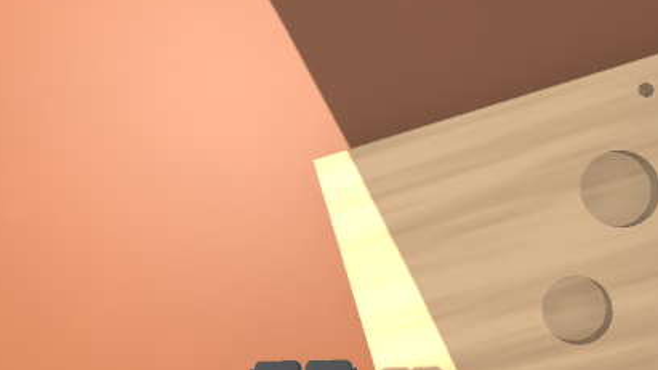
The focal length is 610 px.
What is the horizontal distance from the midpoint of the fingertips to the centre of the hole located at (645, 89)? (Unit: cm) 11.7
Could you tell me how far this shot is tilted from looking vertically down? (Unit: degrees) 5
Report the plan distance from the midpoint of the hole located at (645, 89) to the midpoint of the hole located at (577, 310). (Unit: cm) 6.9
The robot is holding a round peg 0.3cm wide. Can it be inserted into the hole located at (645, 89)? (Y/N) Y
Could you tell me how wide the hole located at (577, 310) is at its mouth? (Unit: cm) 2.0
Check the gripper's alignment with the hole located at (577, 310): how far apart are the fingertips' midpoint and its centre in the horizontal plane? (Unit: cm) 7.2
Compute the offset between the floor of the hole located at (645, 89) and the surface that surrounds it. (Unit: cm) 0.6
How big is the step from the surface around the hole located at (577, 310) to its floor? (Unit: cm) 0.5
